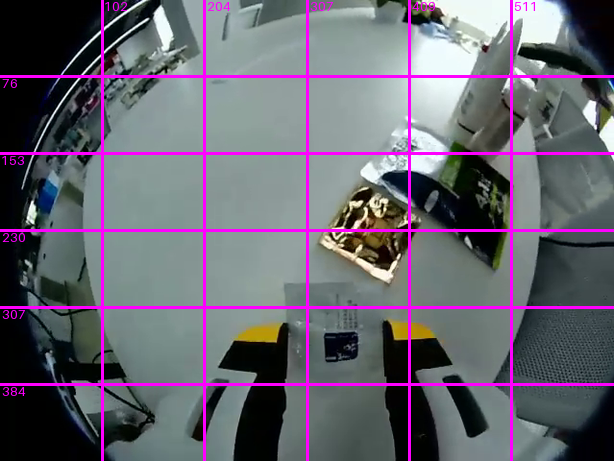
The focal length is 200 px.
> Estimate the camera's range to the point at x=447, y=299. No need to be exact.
Close to 0.12 metres.
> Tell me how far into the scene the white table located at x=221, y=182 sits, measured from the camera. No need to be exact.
Close to 0.19 metres.
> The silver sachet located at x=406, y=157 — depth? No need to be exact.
Roughly 0.17 metres.
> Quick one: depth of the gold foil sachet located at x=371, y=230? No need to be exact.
Roughly 0.15 metres from the viewpoint.
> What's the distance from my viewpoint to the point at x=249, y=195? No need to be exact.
Approximately 0.18 metres.
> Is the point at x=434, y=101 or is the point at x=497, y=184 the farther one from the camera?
The point at x=434, y=101 is more distant.
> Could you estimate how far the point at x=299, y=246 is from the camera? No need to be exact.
Around 0.16 metres.
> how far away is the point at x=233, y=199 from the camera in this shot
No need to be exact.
The camera is 0.18 metres from the point at x=233, y=199.
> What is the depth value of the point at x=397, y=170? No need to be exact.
About 0.17 metres.
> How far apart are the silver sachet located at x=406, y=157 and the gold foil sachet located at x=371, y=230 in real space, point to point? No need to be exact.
Somewhere around 0.09 metres.
